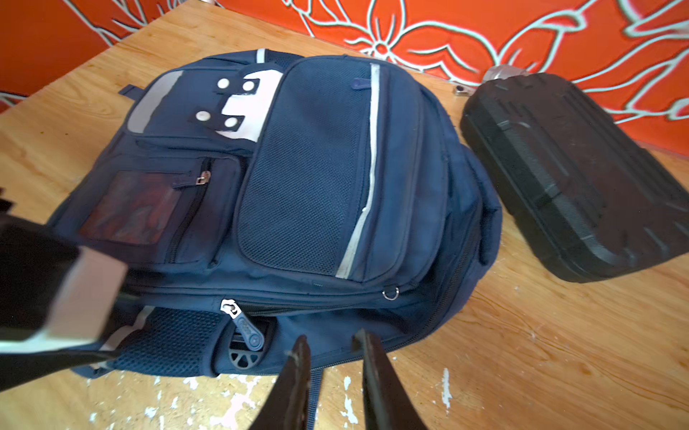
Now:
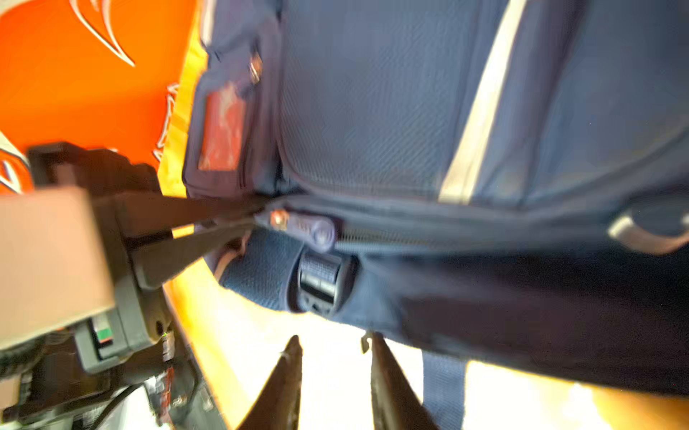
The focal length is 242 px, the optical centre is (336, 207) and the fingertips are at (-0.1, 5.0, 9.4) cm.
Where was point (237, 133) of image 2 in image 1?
[160, 214]
